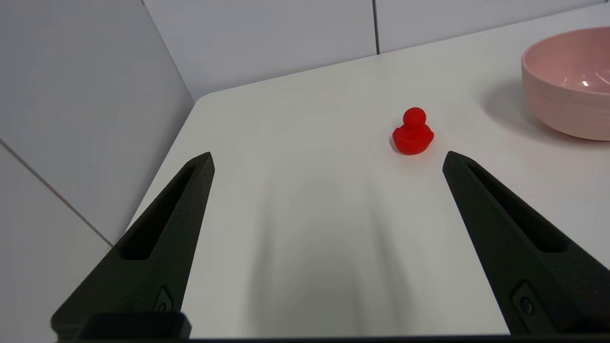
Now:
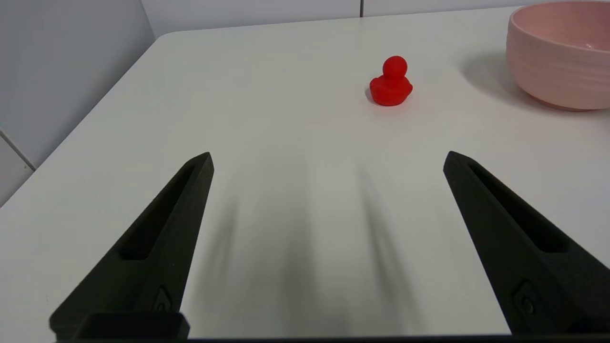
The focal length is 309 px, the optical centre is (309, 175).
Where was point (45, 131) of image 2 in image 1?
[119, 209]
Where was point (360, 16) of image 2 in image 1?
[377, 53]
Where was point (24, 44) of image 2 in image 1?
[100, 142]
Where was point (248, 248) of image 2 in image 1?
[297, 312]
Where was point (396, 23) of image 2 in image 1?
[413, 56]
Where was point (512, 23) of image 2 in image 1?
[523, 65]
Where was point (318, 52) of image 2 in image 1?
[340, 100]
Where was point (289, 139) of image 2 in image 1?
[323, 198]
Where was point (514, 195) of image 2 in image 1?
on the gripper
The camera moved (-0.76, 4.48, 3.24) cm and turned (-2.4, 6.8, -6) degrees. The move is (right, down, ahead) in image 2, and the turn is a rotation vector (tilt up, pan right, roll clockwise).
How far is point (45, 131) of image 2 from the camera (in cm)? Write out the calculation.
Match in image 1: (119, 209)
Lens distortion: small
Without the rotation = (119, 209) rotated by (2.4, -6.8, 6) degrees = (63, 175)
Shift in y = 175 − 131 = 44 px
Pixels from centre = 175 − 175 = 0 px
Depth = (focal length × move down − pixels from centre × move ahead) / shift = (309 × 4.48 − 0 × 3.24) / 44 = (1384.32 − 0) / 44 = 1384.32 / 44 = 31.5 cm
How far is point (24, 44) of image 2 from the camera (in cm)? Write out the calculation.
Match in image 1: (100, 142)
Lens distortion: small
Without the rotation = (100, 142) rotated by (2.4, -6.8, 6) degrees = (46, 99)
Shift in y = 99 − 44 = 55 px
Pixels from centre = 99 − 175 = -76 px
Depth = (focal length × move down − pixels from centre × move ahead) / shift = (309 × 4.48 − (-76) × 3.24) / 55 = (1384.32 − (-246.24)) / 55 = 1630.56 / 55 = 29.6 cm
